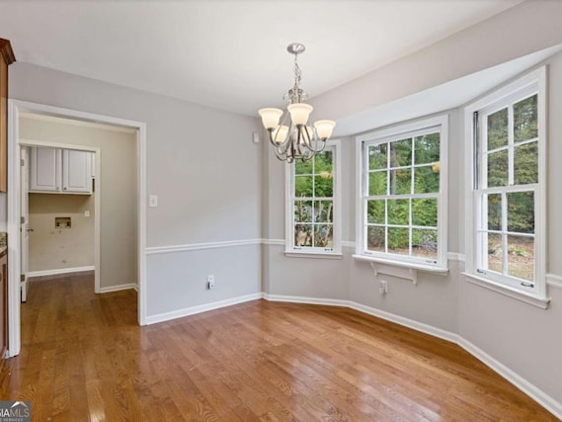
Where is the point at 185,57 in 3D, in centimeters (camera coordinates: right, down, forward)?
(-80, -128, 252)

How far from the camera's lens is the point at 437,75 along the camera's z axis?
7.59 ft

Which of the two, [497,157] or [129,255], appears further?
[129,255]

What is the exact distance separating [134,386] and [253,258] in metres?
2.16

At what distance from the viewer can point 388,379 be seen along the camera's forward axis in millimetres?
2169

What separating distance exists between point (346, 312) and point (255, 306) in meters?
1.12

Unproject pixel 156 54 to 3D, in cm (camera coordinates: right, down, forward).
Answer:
(-102, -128, 248)

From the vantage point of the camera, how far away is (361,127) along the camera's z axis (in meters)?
3.39

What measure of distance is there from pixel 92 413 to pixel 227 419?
0.83 m

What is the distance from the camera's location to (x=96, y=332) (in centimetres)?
302

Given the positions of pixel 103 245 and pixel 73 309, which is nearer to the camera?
pixel 73 309

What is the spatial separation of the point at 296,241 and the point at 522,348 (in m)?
2.48

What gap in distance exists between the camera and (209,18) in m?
2.00

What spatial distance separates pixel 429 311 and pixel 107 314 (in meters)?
3.56

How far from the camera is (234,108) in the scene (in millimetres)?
3732

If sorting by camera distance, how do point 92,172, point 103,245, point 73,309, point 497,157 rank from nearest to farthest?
point 497,157 → point 73,309 → point 103,245 → point 92,172

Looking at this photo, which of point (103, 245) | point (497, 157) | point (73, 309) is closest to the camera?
point (497, 157)

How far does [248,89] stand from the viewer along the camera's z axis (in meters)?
3.17

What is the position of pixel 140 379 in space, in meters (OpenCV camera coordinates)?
(-1.02, 1.22, 2.19)

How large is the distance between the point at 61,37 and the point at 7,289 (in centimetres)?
206

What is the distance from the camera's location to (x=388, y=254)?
3382 millimetres

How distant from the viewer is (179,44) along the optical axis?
2.33 metres

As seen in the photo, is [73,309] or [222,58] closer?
[222,58]
